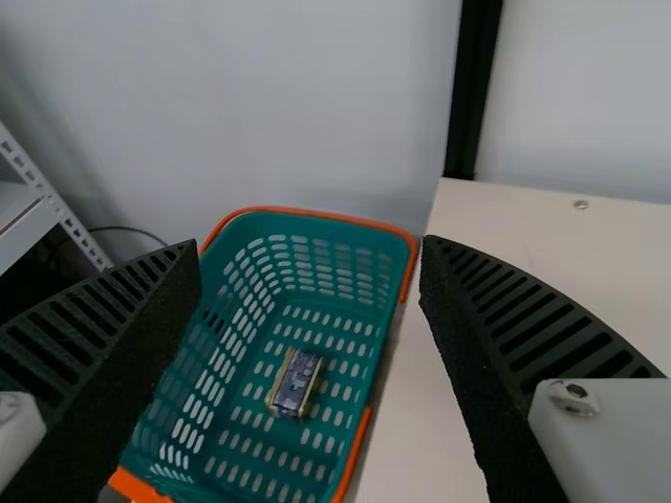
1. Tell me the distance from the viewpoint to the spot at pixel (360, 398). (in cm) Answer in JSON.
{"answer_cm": 38.1}
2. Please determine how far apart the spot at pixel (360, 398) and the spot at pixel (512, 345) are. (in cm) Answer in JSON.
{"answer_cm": 31.8}
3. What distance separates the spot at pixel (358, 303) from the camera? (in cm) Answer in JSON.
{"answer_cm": 66.8}
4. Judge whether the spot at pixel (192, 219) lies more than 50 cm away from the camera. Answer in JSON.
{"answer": true}
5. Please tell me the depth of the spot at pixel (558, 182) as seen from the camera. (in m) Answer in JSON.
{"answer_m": 0.541}
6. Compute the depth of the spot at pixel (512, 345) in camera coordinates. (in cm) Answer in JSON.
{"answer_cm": 8.8}
